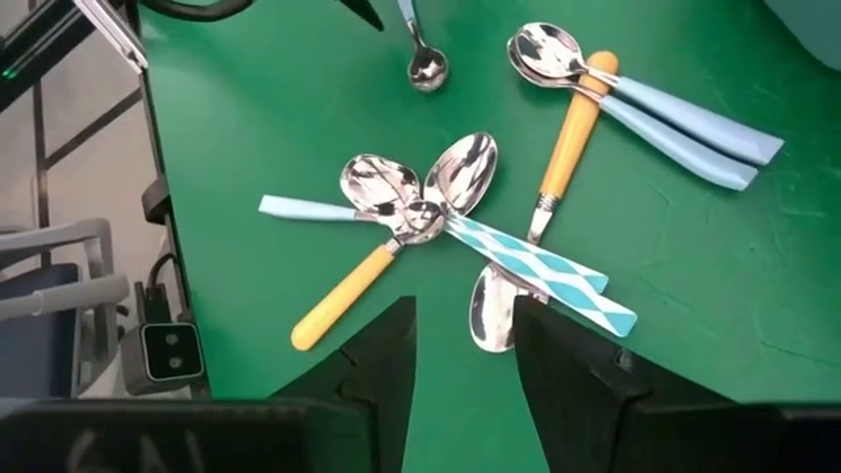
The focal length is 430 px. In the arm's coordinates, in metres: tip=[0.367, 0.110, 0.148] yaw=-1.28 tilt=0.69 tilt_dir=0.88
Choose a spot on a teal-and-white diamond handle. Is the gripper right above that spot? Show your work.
Teal-and-white diamond handle: pixel (535, 264)
Going straight down, the gripper lands at: (553, 322)
Offset right in the image ≈ -0.006 m
Offset up in the image ≈ 0.031 m
Image right, in the arm's axes = (cos(yaw), sin(yaw)) = (cos(-1.28), sin(-1.28)) = (0.287, -0.958)
Image up, in the arm's axes = (-sin(yaw), cos(yaw)) = (0.958, 0.287)
Move = offset right · image right + offset up · image up = -0.006 · (0.287, -0.958) + 0.031 · (0.958, 0.287) = (0.028, 0.015) m
Goal = tip + move = (0.367, 0.110) + (0.028, 0.015) = (0.395, 0.125) m
Distance to move = √(0.028² + 0.015²) = 0.032 m
Lined up (within 0.02 m)? 0.032 ≥ 0.02, so no
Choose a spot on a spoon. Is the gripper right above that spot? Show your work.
Spoon: pixel (547, 46)
Going straight down, the gripper lands at: (553, 322)
Offset right in the image ≈ 0.008 m
Offset up in the image ≈ 0.164 m
Image right, in the arm's axes = (cos(yaw), sin(yaw)) = (cos(-1.28), sin(-1.28)) = (0.287, -0.958)
Image up, in the arm's axes = (-sin(yaw), cos(yaw)) = (0.958, 0.287)
Move = offset right · image right + offset up · image up = 0.008 · (0.287, -0.958) + 0.164 · (0.958, 0.287) = (0.159, 0.039) m
Goal = tip + move = (0.367, 0.110) + (0.159, 0.039) = (0.526, 0.149) m
Distance to move = √(0.159² + 0.039²) = 0.164 m
Lined up (within 0.02 m)? 0.164 ≥ 0.02, so no
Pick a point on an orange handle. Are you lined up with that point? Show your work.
Orange handle: pixel (582, 113)
Going straight down, the gripper lands at: (553, 322)
Offset right in the image ≈ 0.024 m
Offset up in the image ≈ 0.120 m
Image right, in the arm's axes = (cos(yaw), sin(yaw)) = (cos(-1.28), sin(-1.28)) = (0.287, -0.958)
Image up, in the arm's axes = (-sin(yaw), cos(yaw)) = (0.958, 0.287)
Move = offset right · image right + offset up · image up = 0.024 · (0.287, -0.958) + 0.120 · (0.958, 0.287) = (0.122, 0.011) m
Goal = tip + move = (0.367, 0.110) + (0.122, 0.011) = (0.489, 0.121) m
Distance to move = √(0.122² + 0.011²) = 0.122 m
Lined up (within 0.02 m)? 0.122 ≥ 0.02, so no
